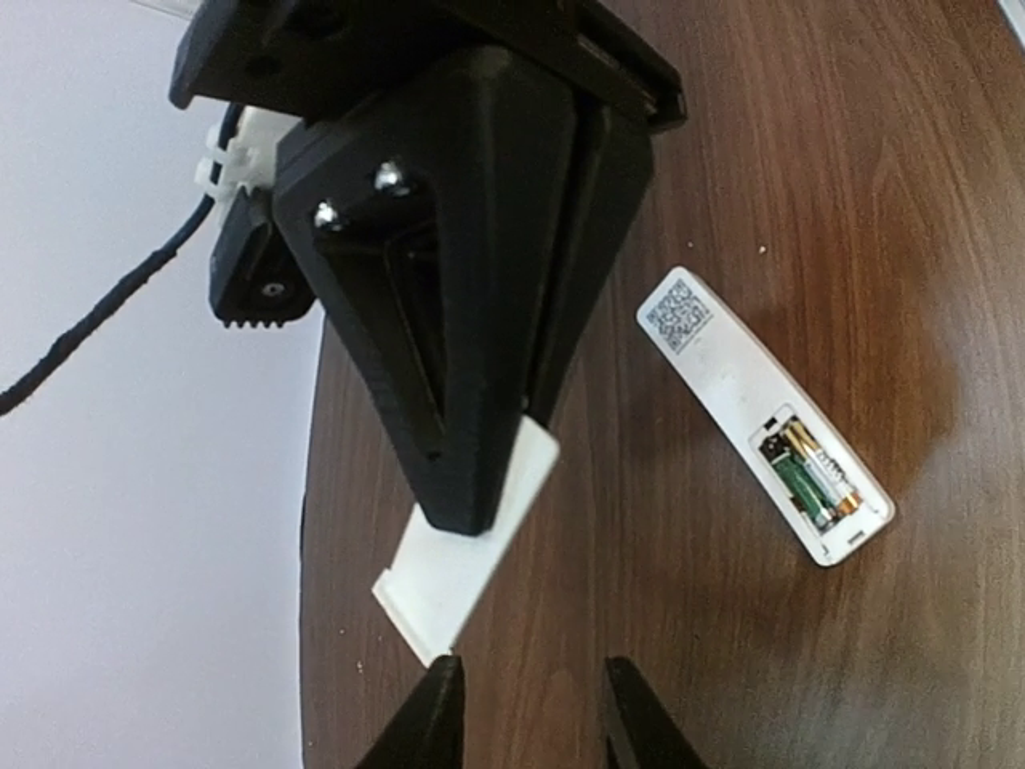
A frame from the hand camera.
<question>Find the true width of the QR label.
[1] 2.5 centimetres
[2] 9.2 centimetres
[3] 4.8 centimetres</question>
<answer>1</answer>
